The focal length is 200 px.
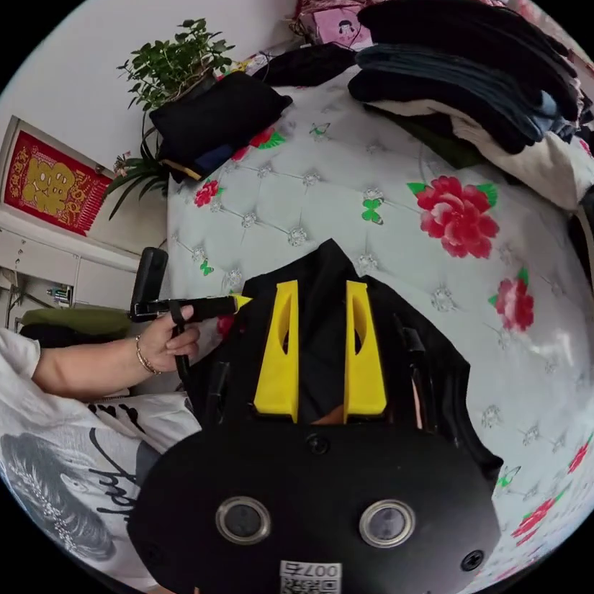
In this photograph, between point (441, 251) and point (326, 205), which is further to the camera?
point (326, 205)

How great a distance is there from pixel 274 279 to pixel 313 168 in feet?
0.656

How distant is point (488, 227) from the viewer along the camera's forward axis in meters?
0.183

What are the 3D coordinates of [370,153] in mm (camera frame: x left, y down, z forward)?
(-116, -232, 266)

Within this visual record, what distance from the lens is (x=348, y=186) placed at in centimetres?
27.1

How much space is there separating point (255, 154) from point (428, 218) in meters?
0.358

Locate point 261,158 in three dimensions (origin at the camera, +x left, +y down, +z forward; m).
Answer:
(0.075, -0.278, 0.352)

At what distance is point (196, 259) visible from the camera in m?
0.366

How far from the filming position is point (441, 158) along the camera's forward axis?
0.217 metres

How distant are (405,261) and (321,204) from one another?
14.8cm

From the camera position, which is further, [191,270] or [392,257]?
[191,270]

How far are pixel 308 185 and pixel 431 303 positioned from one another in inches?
9.91

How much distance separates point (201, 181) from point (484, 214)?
1.850 feet

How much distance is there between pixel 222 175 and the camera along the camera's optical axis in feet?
1.270

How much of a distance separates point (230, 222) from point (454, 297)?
369 millimetres

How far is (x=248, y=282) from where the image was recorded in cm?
29.6

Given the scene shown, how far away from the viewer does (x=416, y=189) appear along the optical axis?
230 mm

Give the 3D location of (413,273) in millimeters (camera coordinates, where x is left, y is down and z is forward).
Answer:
(-141, -27, 219)

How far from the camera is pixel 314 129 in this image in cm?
31.8

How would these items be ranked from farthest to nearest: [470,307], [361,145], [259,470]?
1. [361,145]
2. [470,307]
3. [259,470]

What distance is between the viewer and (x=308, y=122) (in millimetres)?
328

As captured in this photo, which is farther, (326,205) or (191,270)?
(191,270)

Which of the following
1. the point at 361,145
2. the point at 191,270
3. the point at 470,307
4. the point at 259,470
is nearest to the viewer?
the point at 259,470
